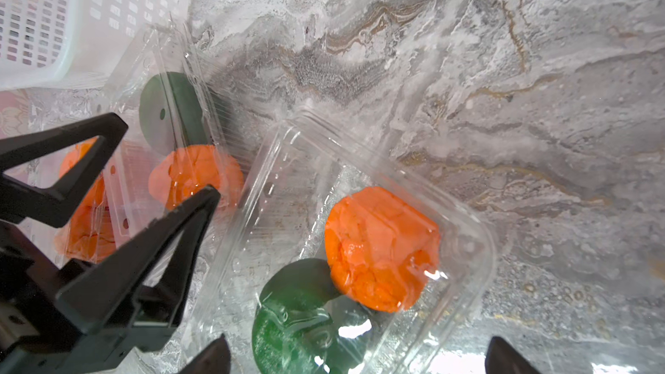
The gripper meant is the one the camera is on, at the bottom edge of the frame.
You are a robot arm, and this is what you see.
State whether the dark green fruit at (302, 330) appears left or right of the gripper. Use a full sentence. The side of the gripper that the dark green fruit at (302, 330) is on is the left.
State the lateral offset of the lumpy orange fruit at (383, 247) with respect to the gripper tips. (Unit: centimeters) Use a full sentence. Measured sideways from the fingers, the position of the lumpy orange fruit at (383, 247) is 1.4 cm to the right.
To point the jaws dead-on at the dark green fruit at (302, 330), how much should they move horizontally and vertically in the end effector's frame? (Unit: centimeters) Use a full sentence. It's 2.6 cm to the left and 3.5 cm down in the gripper's frame.
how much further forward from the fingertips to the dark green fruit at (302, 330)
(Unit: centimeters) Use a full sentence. The dark green fruit at (302, 330) lies ahead of the gripper tips, along the gripper axis, by 3.7 cm.
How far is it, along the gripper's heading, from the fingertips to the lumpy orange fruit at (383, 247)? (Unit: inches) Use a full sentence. Along where the gripper points, the separation between its tips and the lumpy orange fruit at (383, 247) is 2.0 in.
